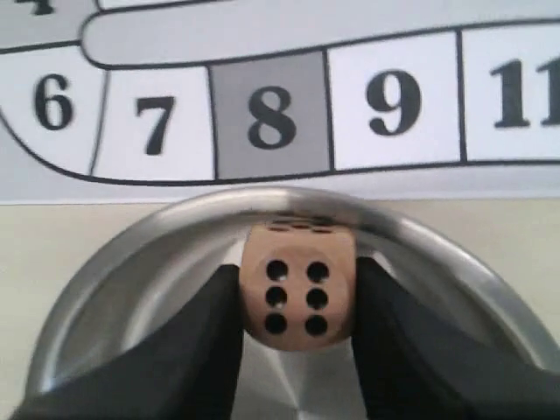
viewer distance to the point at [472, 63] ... 6.0 inches
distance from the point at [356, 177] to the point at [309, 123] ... 1.1 inches
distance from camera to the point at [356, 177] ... 6.4 inches
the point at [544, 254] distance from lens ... 6.0 inches
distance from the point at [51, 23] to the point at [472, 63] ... 6.5 inches
